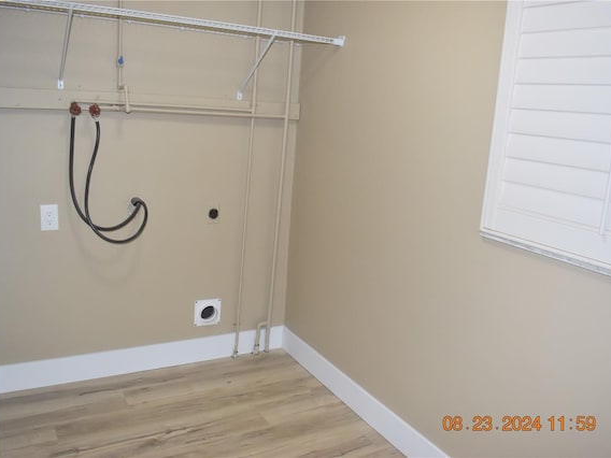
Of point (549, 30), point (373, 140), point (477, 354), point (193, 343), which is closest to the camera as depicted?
point (549, 30)

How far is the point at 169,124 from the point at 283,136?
0.63m

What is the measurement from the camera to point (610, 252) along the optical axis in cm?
162

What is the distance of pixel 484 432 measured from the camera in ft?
6.81

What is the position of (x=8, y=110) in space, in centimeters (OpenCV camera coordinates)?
(-130, -52, 250)

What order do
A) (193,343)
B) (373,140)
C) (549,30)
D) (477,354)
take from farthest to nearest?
(193,343) > (373,140) > (477,354) > (549,30)

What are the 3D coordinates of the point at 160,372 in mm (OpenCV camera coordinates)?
(-775, 769, 3060)

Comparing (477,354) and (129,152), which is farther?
(129,152)

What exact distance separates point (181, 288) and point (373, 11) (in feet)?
5.62

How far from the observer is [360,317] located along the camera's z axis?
2.73 metres

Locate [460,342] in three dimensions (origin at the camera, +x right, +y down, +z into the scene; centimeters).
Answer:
(60, 43, 216)

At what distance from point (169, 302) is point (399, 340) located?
1.29 meters

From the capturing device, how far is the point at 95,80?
2642 mm

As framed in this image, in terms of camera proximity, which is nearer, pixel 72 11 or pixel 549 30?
pixel 549 30

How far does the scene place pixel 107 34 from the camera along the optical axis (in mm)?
2627

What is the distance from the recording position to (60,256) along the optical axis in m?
2.74

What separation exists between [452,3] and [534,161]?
72cm

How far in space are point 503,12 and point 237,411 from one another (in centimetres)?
206

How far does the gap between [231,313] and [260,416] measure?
28.4 inches

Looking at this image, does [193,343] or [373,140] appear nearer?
[373,140]

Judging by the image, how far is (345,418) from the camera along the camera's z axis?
2.72 m

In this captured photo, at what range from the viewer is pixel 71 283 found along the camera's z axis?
9.16ft

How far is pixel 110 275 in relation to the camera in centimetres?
288
